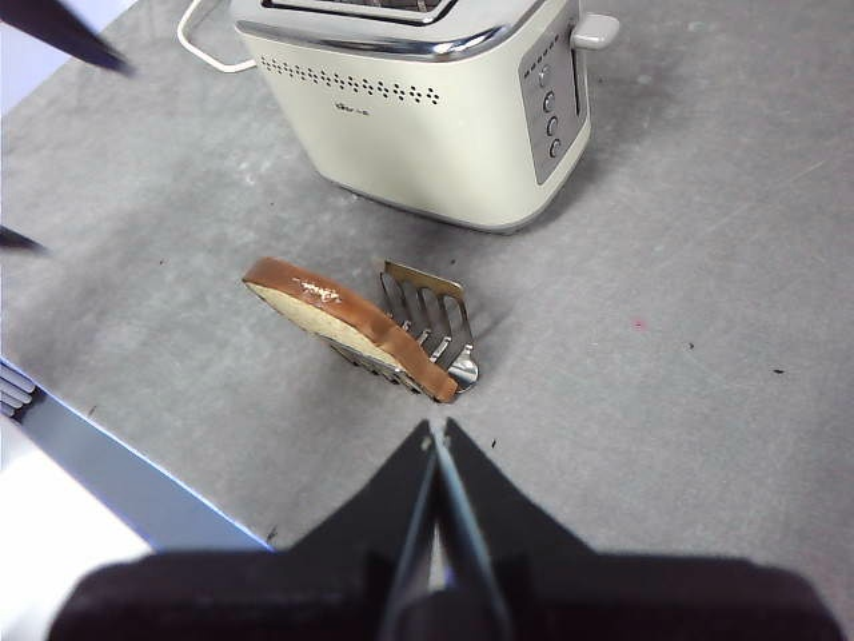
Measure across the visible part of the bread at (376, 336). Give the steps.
True size ≈ 14.4 cm
Edges: (251, 269), (447, 374)
Apparent size = sqrt((447 - 251)^2 + (374 - 269)^2) = 222 px
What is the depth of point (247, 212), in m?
0.60
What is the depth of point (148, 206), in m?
0.64
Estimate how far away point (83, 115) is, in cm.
78.6
